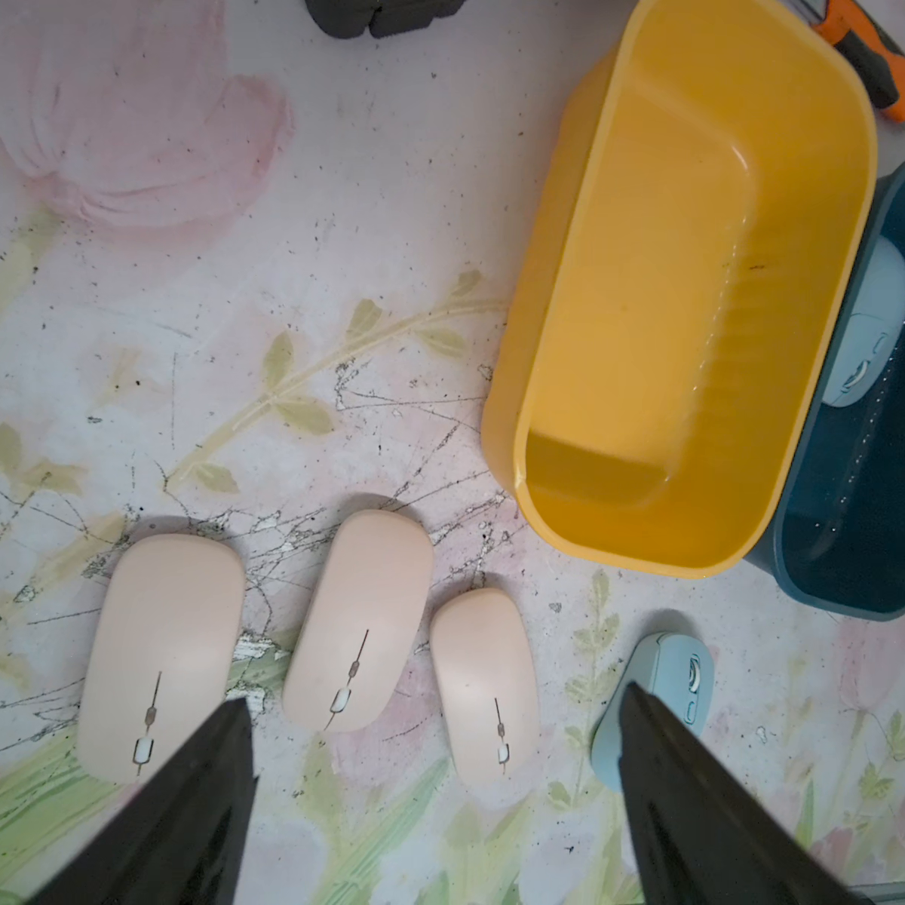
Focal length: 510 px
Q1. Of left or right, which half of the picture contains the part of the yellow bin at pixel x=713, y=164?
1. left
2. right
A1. 2.

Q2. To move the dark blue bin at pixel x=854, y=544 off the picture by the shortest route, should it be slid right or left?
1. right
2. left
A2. 1.

